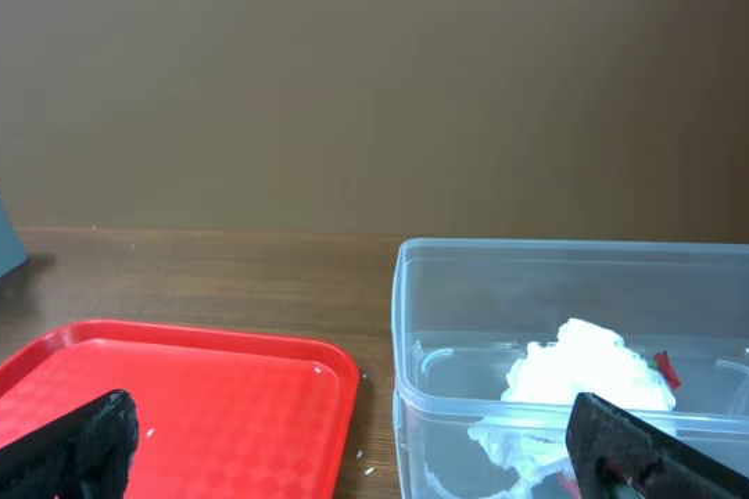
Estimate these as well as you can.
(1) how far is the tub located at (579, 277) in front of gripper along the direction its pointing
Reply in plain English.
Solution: The along-axis distance from the fingertips to the tub located at (579, 277) works out to 253 millimeters.
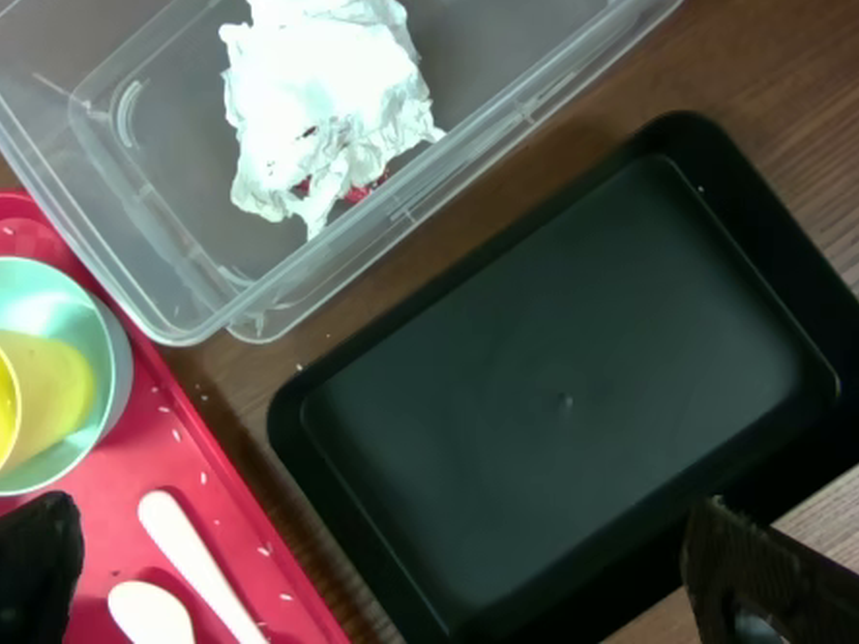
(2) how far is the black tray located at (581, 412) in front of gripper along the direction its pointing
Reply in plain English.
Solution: The along-axis distance from the fingertips to the black tray located at (581, 412) works out to 210 millimeters.
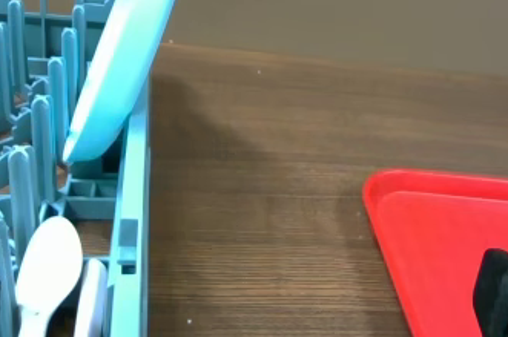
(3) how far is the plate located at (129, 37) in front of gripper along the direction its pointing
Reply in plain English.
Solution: The along-axis distance from the fingertips to the plate located at (129, 37) works out to 176 millimeters.
